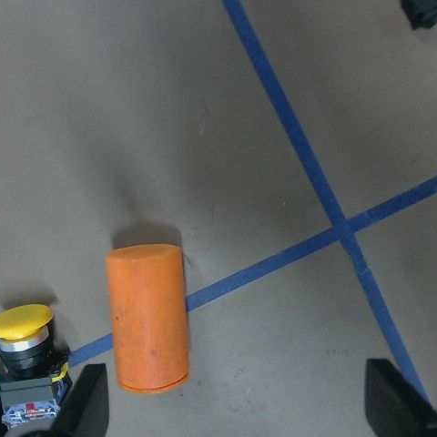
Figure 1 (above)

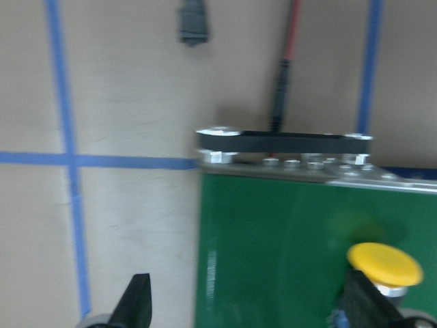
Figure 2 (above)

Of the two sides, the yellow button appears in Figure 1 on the left.
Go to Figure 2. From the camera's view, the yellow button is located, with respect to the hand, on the right.
